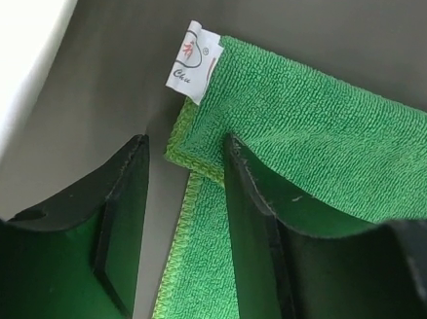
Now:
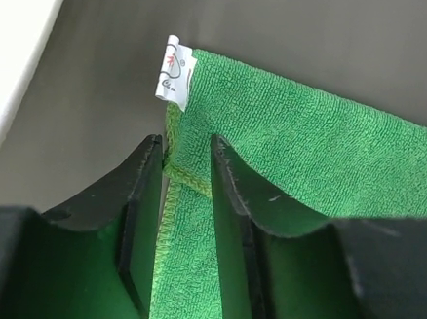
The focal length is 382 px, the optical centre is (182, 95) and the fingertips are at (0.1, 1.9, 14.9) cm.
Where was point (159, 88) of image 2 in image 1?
[170, 79]
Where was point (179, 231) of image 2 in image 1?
[198, 227]
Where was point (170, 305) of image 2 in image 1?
[189, 300]
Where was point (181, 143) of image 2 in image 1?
[199, 134]
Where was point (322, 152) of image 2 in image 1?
[358, 154]
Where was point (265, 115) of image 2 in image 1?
[294, 113]
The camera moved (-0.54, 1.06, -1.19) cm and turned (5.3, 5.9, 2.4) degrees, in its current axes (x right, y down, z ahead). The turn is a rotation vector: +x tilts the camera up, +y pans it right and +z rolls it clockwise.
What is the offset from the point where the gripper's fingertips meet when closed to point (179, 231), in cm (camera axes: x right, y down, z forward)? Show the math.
Match in image 1: (198, 227)
Lens distortion: small
With the camera's turn undone = (198, 227) rotated by (-5.3, -5.9, -2.4) degrees = (165, 268)
Shift in y = 268 − 231 = 37 px
Pixels from centre = 268 − 95 = 173 px
Depth = (focal length × move down − pixels from centre × move ahead) ÷ shift = (382 × 1.06 − 173 × (-1.19)) ÷ 37 = (404.92 − (-205.87)) ÷ 37 = 610.79 ÷ 37 = 16.5 cm
Right of the camera = (x − centre x) × depth ÷ focal length = (179 − 182) × 16.5 ÷ 382 = -0.1 cm
Down from the camera = (y − centre y) × depth ÷ focal length = (231 − 95) × 16.5 ÷ 382 = 5.9 cm
From the fingertips = (right, down, depth) − fingertips = (-0.1, 5.9, 16.5) − (0.1, 1.9, 14.9) = (-0.2, 4.0, 1.6) cm
Between the fingers? no
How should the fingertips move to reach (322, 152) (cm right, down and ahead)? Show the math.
Match in image 1: (358, 154)
Lens distortion: small
With the camera's turn undone = (358, 154) rotated by (-5.3, -5.9, -2.4) degrees = (318, 181)
Shift in y = 181 − 152 = 29 px
Pixels from centre = 181 − 95 = 86 px
Depth = (focal length × move down − pixels from centre × move ahead) ÷ shift = (382 × 1.06 − 86 × (-1.19)) ÷ 29 = (404.92 − (-102.34)) ÷ 29 = 507.26 ÷ 29 = 17.5 cm
Right of the camera = (x − centre x) × depth ÷ focal length = (322 − 182) × 17.5 ÷ 382 = 6.4 cm
Down from the camera = (y − centre y) × depth ÷ focal length = (152 − 95) × 17.5 ÷ 382 = 2.6 cm
From the fingertips = (right, down, depth) − fingertips = (6.4, 2.6, 17.5) − (0.1, 1.9, 14.9) = (6.3, 0.7, 2.6) cm
Between the fingers? no
